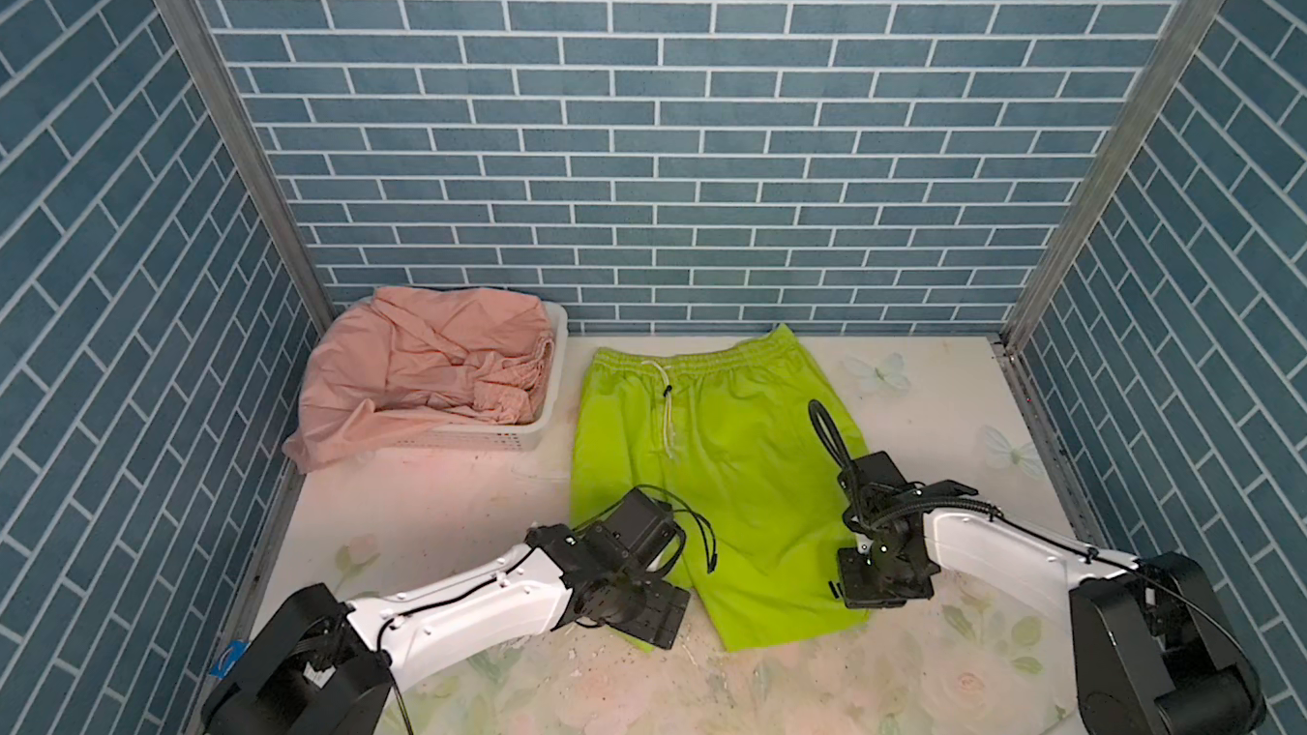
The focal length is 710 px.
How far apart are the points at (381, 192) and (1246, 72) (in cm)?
111.3
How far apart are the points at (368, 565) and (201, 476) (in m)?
0.24
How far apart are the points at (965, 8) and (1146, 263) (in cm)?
41.8
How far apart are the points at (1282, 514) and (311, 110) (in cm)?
125.7
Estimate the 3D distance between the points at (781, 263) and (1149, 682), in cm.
82.9
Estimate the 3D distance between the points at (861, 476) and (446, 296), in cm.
72.8
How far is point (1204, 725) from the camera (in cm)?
45.7
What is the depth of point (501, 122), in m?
0.99
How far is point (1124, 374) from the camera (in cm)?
99.6
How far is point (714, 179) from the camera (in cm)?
105.4
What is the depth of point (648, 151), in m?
1.02
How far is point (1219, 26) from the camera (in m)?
0.84
